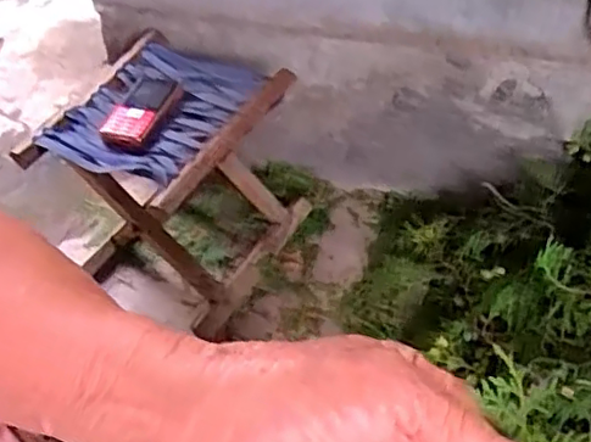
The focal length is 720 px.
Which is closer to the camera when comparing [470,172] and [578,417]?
[578,417]

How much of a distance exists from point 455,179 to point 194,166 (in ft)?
1.36

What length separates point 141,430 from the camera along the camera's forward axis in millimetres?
268

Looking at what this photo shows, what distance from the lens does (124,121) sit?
829 mm

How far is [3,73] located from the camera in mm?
1315

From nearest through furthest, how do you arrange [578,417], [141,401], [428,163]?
[141,401] → [578,417] → [428,163]

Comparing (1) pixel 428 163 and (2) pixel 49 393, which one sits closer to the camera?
(2) pixel 49 393

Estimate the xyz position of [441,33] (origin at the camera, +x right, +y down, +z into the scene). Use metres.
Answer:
(0.181, -0.233, 0.882)

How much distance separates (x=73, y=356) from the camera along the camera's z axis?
0.29 meters

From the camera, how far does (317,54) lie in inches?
37.23

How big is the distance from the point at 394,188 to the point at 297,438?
0.82 meters

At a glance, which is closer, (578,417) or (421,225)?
(578,417)

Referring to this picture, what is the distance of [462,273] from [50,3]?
1.05 meters

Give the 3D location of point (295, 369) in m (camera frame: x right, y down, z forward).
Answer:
(0.000, 0.053, 0.255)

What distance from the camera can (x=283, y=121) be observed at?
3.490ft

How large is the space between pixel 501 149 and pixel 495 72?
115 millimetres

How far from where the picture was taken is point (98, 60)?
1.31 metres

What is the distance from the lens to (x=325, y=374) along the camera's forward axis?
0.832 feet

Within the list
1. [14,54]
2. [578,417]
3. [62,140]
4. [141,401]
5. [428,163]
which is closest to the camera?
[141,401]

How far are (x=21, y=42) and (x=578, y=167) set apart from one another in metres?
1.03

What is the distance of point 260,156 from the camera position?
3.704ft

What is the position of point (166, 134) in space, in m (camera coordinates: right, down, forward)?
(-0.147, -0.099, 0.821)

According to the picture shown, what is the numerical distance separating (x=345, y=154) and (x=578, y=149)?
32.4 cm
